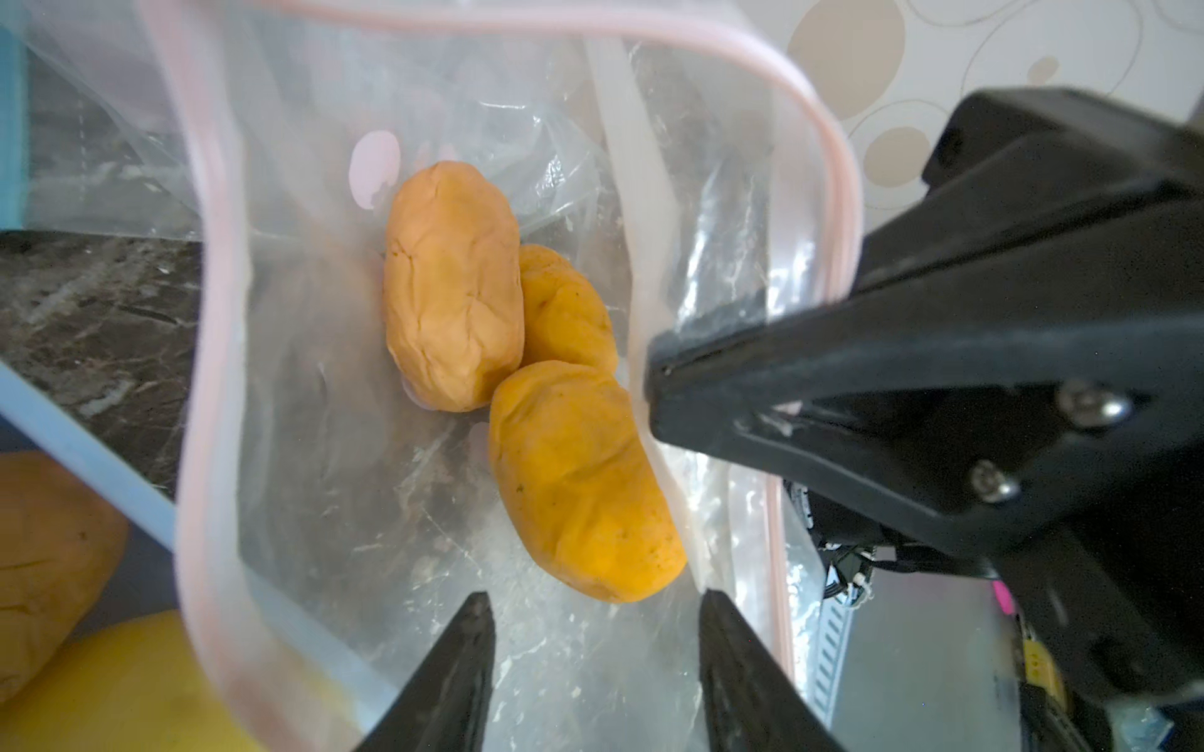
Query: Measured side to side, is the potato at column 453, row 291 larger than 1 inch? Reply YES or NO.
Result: YES
